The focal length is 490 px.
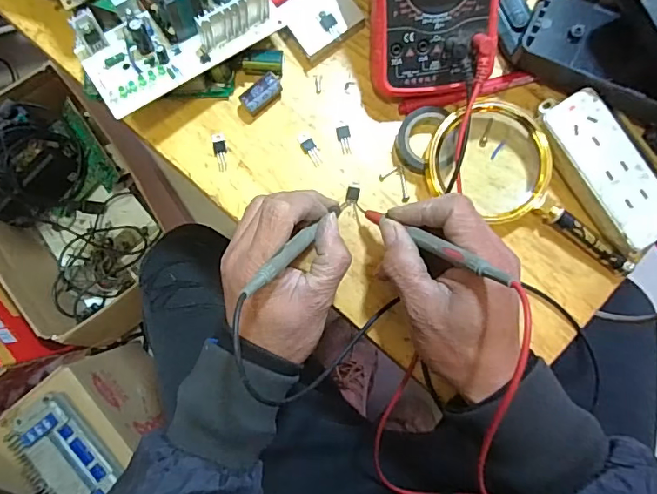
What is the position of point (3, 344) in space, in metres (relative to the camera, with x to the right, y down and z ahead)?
(-0.463, 0.139, 0.665)

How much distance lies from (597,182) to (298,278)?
225 millimetres

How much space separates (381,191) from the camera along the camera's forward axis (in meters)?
0.39

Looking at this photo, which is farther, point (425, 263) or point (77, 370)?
point (77, 370)

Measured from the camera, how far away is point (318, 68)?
0.40 m

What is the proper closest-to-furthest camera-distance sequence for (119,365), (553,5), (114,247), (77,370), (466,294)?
1. (466,294)
2. (553,5)
3. (77,370)
4. (119,365)
5. (114,247)

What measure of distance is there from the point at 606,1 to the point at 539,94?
7.8 cm

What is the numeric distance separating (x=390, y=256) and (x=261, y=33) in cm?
19.7

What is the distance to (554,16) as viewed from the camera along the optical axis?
1.259ft

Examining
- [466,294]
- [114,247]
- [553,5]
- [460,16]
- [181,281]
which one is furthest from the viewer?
[114,247]

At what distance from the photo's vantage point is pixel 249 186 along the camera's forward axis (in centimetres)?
39.1

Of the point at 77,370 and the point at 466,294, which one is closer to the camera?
the point at 466,294

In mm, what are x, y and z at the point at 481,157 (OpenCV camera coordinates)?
(118, -70, 392)

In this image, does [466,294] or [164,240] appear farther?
[164,240]

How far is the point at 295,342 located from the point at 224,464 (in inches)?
3.67

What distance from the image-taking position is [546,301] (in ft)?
1.26

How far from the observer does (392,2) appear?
0.34 m

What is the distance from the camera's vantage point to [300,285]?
32.6cm

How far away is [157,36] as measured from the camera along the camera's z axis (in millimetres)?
364

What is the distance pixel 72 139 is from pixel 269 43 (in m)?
0.62

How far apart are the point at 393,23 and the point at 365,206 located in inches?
5.14

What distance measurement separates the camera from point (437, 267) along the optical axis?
32.7cm

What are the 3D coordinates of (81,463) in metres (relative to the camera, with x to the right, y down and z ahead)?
(-0.311, 0.271, 0.592)
